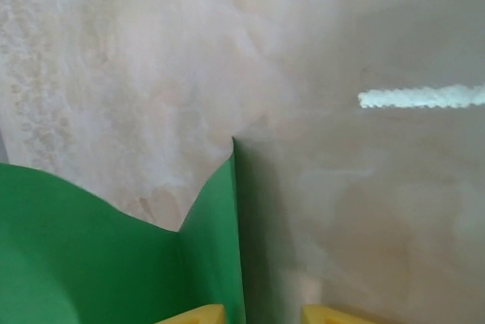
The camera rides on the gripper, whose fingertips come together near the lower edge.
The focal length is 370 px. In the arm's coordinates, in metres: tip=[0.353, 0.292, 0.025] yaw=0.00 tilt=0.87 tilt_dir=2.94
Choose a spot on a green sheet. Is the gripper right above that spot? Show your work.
Green sheet: at (62, 274)
Going straight down, the gripper lands at: (301, 300)
Gap right in the image ≈ -0.039 m
Gap up in the image ≈ 0.010 m
Image right, in the arm's axes = (cos(yaw), sin(yaw)) = (cos(0.00), sin(0.00)) = (1.000, 0.000)
Image up, in the arm's axes = (-sin(yaw), cos(yaw)) = (0.000, 1.000)
Move = gap right * image right + gap up * image up = -0.039 * (1.000, 0.000) + 0.010 * (0.000, 1.000) = (-0.039, 0.010) m
Target = tip + move = (0.353, 0.292) + (-0.039, 0.010) = (0.314, 0.302) m
Length of the move = sqrt((-0.039)^2 + 0.010^2) = 0.040 m
Lined up (within 0.02 m)? 0.040 >= 0.02, so no
